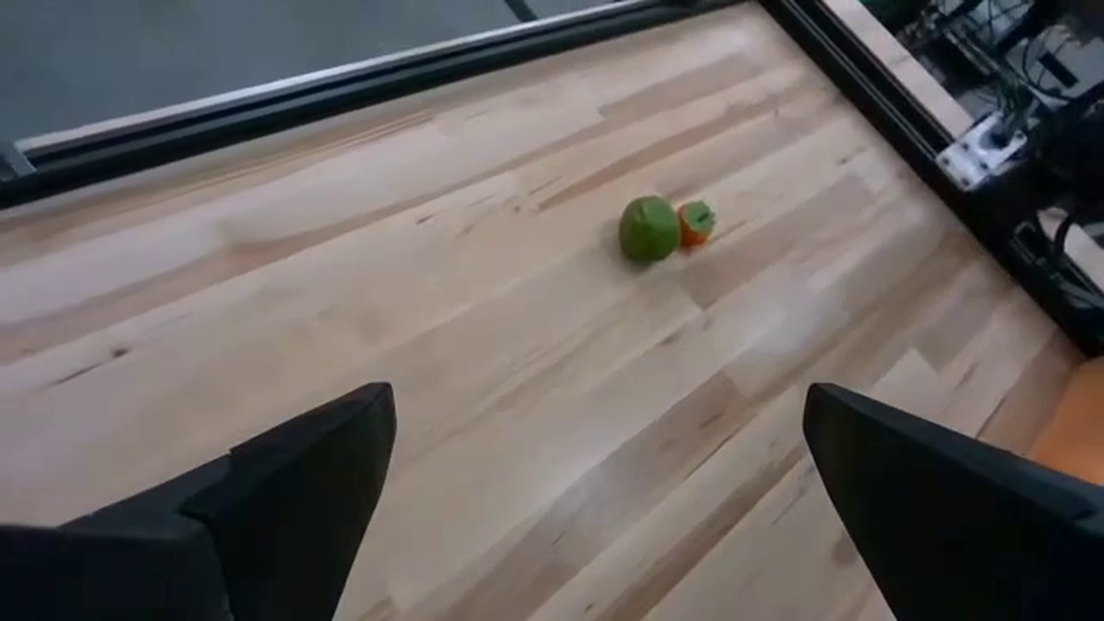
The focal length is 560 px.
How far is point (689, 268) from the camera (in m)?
0.464
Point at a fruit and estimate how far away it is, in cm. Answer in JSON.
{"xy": [649, 221], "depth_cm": 41.6}
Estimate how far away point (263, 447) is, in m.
0.076
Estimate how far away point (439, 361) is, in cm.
36.6
